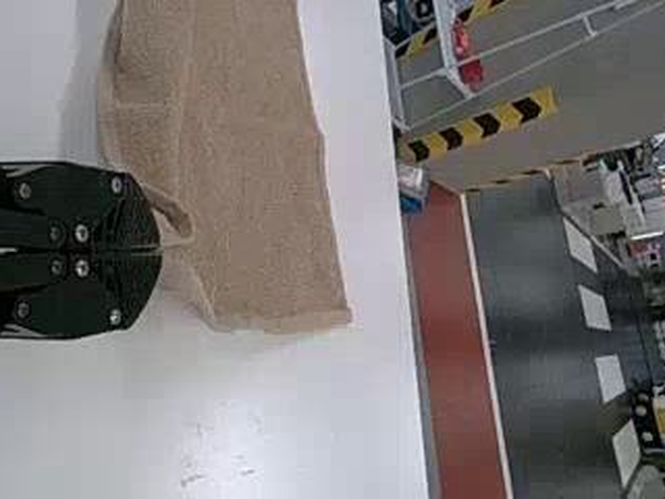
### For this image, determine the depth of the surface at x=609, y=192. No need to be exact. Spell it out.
seven hundred two centimetres

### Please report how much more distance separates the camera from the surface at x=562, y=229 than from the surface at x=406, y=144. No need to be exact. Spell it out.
three hundred fifty-two centimetres

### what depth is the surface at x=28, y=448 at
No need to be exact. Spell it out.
twenty-two centimetres

